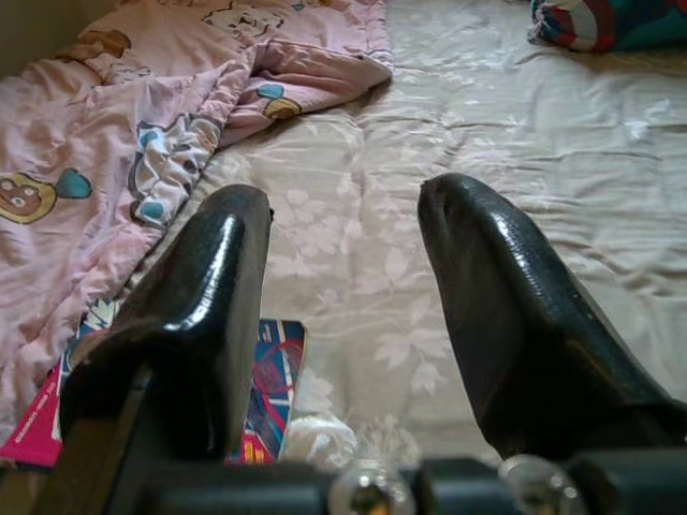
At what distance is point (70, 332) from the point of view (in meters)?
0.376

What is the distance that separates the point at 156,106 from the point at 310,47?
0.896 feet

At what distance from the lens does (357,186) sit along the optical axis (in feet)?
1.827

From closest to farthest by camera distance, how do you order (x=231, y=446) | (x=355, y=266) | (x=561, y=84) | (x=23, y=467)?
(x=231, y=446)
(x=23, y=467)
(x=355, y=266)
(x=561, y=84)

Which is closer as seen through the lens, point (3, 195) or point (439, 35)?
point (3, 195)

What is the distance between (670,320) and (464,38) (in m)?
0.706

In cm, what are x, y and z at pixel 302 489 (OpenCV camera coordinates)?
(-0.5, 2.7, 5.0)

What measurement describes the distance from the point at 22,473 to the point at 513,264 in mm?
392

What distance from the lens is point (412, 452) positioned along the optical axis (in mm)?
321

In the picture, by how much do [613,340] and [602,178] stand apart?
591 mm

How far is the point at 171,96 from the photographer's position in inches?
24.04

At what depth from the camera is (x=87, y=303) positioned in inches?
15.47

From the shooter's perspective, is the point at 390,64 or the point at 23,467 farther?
the point at 390,64

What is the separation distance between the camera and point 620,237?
0.486 m

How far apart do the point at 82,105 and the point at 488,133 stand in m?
0.577

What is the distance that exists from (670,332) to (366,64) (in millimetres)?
556

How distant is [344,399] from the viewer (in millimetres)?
351

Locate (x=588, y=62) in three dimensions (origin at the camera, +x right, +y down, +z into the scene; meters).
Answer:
(0.455, -0.358, 0.796)

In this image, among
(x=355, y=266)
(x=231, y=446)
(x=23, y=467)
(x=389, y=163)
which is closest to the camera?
(x=231, y=446)

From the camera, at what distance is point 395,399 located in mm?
352

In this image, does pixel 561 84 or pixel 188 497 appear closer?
pixel 188 497

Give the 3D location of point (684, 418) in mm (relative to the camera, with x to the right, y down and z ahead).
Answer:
(48, 23, 61)

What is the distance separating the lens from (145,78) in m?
0.593
